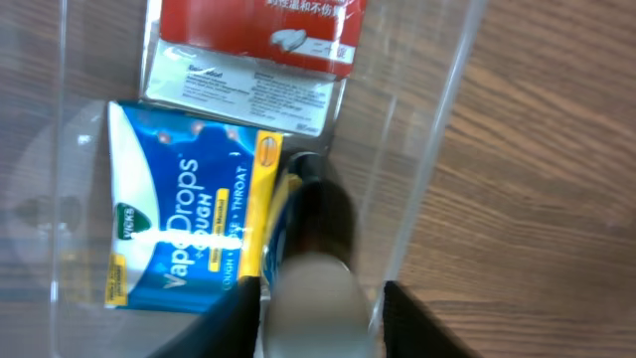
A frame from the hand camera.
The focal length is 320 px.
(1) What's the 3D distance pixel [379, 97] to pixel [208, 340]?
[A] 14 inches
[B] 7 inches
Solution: [B] 7 inches
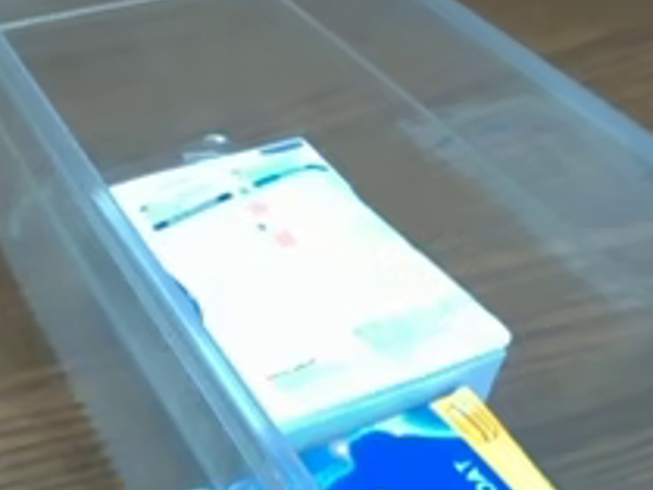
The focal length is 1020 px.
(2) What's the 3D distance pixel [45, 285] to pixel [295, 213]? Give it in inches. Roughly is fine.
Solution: 3 inches.
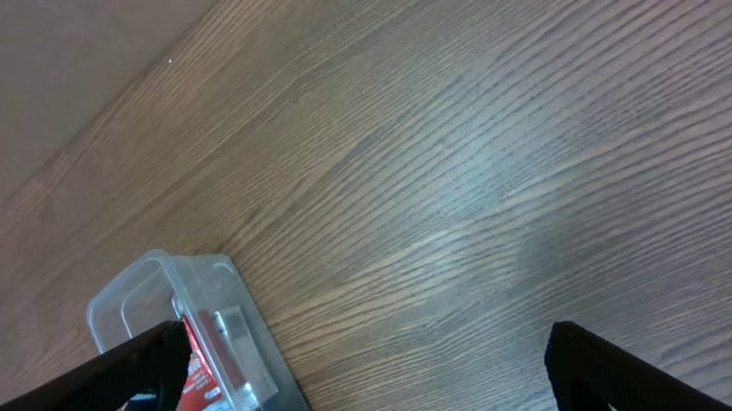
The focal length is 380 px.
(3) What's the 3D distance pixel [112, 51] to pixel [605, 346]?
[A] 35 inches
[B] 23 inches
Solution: [B] 23 inches
